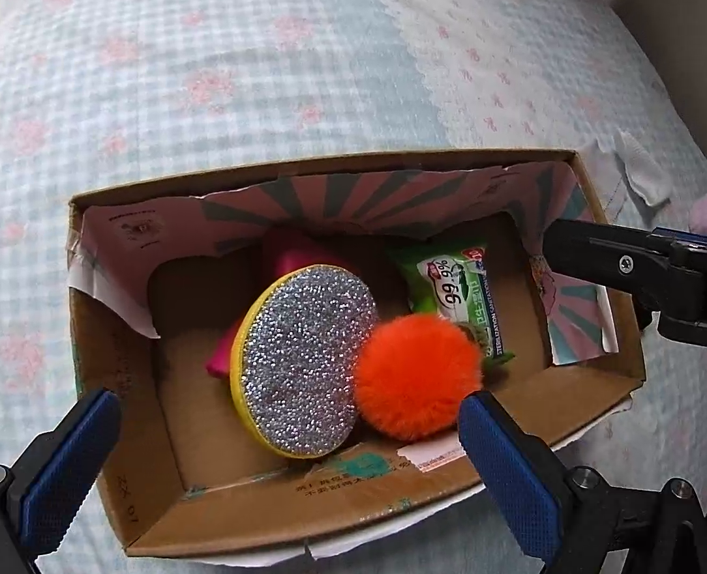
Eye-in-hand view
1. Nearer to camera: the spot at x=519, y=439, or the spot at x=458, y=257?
The spot at x=519, y=439
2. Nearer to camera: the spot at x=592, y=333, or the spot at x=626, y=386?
The spot at x=626, y=386
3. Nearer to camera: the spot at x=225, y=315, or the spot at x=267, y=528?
The spot at x=267, y=528
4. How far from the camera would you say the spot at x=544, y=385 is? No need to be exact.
256 mm
